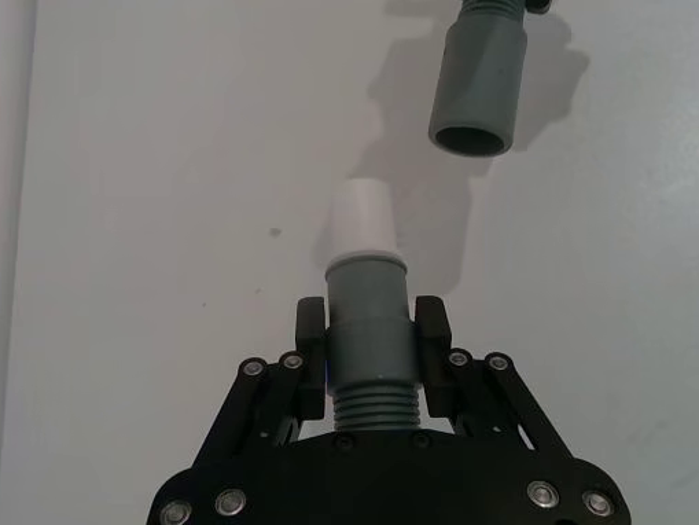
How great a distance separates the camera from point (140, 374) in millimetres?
206

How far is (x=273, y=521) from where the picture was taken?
0.09 meters

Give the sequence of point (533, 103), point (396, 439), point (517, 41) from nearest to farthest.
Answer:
point (396, 439) < point (517, 41) < point (533, 103)

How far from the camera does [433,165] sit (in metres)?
0.21

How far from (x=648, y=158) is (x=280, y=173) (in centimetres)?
14.4

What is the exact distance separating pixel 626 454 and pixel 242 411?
117mm

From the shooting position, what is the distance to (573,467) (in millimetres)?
98

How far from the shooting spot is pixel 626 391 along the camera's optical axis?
169 mm

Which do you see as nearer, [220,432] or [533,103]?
[220,432]

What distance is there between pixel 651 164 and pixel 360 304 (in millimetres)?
129

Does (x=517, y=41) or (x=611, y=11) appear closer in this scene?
(x=517, y=41)

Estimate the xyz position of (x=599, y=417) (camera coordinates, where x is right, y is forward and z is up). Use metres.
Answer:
(0.078, 0.168, -0.048)

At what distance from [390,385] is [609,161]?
0.13 m

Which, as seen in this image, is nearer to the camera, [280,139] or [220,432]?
[220,432]

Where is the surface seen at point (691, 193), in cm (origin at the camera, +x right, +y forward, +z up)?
(12.2, 19.0, 2.5)

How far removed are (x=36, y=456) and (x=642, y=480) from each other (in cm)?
20.9

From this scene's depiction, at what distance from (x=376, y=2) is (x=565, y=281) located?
0.16 meters

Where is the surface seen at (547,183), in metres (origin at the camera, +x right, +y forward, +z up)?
(0.074, 0.202, 0.030)

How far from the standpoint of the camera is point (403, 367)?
13.7 centimetres

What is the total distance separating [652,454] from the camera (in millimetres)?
160

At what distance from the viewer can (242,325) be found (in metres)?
0.21

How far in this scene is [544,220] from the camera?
197 millimetres

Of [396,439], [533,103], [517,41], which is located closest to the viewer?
[396,439]
